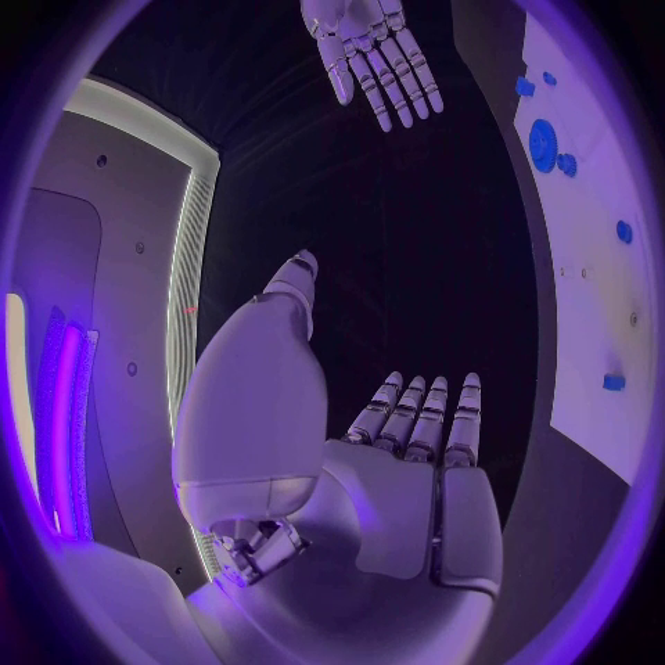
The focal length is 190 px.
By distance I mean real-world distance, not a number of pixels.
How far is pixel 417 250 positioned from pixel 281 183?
77.3 cm

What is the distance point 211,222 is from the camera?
48.30 inches

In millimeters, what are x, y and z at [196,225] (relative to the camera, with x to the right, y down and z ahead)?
(-1124, -696, 1184)

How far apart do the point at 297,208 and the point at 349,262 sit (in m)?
0.378

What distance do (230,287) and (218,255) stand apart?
11.78 inches

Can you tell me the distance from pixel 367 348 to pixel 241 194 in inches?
45.68

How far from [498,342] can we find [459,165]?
53.2cm

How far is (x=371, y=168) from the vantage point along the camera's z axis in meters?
0.667

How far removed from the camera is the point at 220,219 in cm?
115.4

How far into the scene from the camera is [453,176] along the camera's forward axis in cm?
52.5

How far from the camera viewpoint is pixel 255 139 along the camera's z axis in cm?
107.8

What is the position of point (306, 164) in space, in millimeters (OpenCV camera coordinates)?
(-148, -693, 820)

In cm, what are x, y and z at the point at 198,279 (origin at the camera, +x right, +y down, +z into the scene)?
(-106.2, -33.5, 122.2)

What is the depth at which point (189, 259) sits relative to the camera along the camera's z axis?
1.169 meters

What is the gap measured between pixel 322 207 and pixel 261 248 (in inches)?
14.77

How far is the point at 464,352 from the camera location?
505 millimetres

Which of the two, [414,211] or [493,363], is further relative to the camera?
[414,211]

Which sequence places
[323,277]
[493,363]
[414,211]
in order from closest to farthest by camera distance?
[493,363] < [414,211] < [323,277]

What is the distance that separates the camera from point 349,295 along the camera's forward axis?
0.682 meters

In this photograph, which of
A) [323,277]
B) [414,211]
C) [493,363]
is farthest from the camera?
[323,277]

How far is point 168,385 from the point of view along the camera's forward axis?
1.061 meters

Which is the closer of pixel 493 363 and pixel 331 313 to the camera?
pixel 493 363

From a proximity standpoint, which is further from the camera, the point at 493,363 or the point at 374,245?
the point at 374,245
